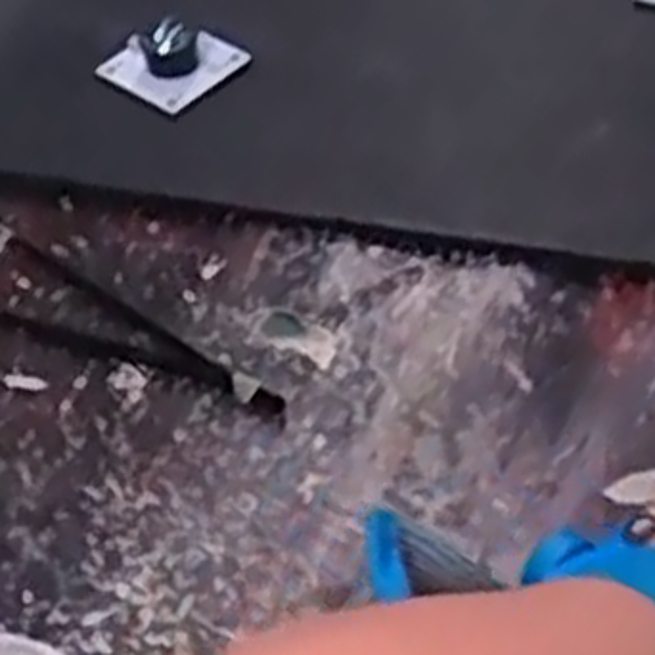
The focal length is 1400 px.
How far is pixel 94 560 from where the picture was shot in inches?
15.44

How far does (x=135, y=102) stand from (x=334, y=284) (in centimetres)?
12.1

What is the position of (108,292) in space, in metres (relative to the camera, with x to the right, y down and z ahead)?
(-0.072, -0.012, 0.460)

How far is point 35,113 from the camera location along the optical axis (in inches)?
20.51

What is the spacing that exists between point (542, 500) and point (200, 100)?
0.212m

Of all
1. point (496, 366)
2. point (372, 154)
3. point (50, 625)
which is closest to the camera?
point (50, 625)

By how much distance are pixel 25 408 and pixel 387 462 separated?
113 mm

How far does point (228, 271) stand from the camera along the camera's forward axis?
46.8cm

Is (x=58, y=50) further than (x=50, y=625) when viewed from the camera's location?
Yes

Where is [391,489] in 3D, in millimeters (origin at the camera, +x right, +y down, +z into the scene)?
(18, 46, 402)

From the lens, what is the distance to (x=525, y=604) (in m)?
0.245

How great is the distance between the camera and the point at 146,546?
393 mm

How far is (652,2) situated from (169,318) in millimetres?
239

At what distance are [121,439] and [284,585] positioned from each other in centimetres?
7.2

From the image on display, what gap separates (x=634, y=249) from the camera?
0.447m

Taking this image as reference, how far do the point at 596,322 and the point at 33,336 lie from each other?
0.179m

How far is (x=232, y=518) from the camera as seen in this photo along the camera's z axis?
1.310 feet

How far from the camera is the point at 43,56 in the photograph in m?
0.540

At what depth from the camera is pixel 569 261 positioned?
17.88 inches

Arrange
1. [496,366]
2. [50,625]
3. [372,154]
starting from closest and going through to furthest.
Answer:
[50,625], [496,366], [372,154]

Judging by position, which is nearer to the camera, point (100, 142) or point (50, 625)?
point (50, 625)

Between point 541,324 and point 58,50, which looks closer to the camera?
point 541,324

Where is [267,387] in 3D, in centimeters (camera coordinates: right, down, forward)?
(-1.8, 1.8, 43.0)
